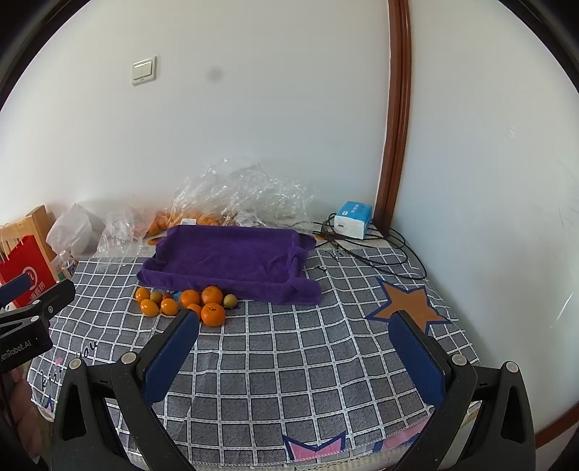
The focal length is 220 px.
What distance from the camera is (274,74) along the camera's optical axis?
499 millimetres

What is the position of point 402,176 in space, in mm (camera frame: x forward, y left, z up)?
(642, -353, 228)

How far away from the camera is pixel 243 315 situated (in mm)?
374

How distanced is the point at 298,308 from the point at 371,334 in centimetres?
13.8

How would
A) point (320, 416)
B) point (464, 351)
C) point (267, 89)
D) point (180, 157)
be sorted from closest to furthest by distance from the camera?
point (320, 416) → point (464, 351) → point (267, 89) → point (180, 157)

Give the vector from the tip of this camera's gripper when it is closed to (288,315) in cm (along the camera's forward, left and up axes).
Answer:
(24.8, 1.1, -8.4)

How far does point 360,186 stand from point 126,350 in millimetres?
784

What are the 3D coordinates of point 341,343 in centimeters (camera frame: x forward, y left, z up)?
(32.6, -7.4, -15.4)

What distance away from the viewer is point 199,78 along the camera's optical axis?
0.464 meters

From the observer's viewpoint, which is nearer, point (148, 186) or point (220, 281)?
point (220, 281)

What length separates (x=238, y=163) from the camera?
2.055 ft

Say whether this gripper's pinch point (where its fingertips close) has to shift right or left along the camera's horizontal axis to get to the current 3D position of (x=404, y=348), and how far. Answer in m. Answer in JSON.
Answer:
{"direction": "right", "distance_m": 0.049}

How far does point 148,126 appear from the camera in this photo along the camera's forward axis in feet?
1.656

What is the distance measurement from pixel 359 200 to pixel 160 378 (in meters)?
0.769

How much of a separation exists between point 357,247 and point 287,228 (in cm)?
19.8

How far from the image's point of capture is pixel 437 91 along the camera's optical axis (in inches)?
15.43

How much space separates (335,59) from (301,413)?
830mm

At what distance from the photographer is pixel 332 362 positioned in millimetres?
296

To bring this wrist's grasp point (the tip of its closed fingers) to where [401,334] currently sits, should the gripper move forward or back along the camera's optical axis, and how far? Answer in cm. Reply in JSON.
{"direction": "back", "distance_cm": 3.9}

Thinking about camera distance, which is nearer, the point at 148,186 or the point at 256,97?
the point at 256,97

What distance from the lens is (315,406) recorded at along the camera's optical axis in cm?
24.3

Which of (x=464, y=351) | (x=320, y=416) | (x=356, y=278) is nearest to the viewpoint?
(x=320, y=416)

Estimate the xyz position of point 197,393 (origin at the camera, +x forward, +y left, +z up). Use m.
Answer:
(0.239, 0.134, -0.203)

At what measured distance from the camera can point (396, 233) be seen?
0.690m

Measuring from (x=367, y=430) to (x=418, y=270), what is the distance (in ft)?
1.464

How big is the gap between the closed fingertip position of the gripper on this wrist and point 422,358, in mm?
78

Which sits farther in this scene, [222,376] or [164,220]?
[164,220]
